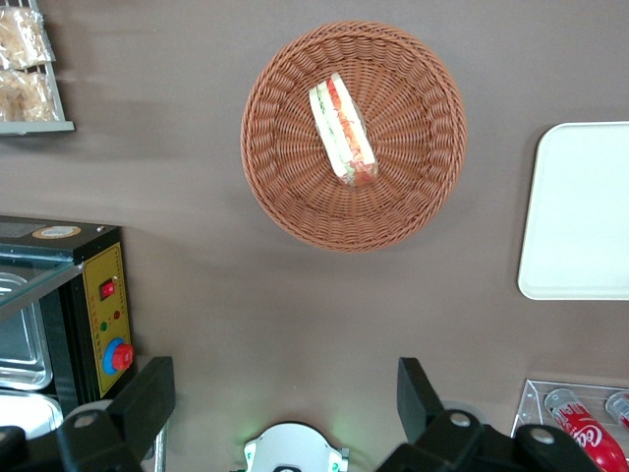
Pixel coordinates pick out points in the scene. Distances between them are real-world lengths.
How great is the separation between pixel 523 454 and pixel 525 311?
597mm

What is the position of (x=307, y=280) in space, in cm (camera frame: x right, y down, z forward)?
(-1.7, 6.5, 62.7)

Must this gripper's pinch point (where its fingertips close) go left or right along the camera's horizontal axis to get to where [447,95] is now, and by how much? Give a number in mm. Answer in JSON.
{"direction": "right", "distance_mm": 173}

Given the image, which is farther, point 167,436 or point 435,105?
point 167,436

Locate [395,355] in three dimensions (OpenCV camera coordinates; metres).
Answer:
(0.136, 0.198, 0.659)

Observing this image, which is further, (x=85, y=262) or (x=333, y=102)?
(x=85, y=262)

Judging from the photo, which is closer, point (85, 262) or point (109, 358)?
point (85, 262)

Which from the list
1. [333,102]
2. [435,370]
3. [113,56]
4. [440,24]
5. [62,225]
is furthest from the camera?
[435,370]

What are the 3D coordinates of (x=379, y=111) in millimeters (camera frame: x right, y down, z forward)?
(86, -177, 522)

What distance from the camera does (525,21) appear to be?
48.6cm

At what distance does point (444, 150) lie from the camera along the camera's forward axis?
507mm

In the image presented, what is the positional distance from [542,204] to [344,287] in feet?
1.054

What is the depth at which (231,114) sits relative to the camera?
0.552 metres

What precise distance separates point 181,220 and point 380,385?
448 millimetres

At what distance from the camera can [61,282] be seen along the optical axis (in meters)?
0.500

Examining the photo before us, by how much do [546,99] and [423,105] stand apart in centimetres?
16.8

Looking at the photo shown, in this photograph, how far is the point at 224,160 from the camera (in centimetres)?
57.4

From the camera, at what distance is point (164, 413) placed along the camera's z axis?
0.463ft

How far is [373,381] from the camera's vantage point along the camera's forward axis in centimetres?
67.9

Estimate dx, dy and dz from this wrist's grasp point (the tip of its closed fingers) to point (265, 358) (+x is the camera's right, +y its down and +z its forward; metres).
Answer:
(-0.080, 0.158, 0.519)

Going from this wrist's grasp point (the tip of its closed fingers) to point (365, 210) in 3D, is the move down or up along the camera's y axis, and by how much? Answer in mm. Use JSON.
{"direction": "up", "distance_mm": 97}

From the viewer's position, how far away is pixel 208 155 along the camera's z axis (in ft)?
1.881

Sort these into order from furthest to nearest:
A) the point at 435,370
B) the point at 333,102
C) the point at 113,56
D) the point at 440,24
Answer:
the point at 435,370, the point at 113,56, the point at 440,24, the point at 333,102

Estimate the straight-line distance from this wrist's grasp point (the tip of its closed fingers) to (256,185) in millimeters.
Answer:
391

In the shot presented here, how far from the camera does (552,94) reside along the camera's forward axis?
0.510 meters

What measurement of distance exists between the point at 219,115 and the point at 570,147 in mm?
499

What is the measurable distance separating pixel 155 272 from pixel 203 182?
0.184 m
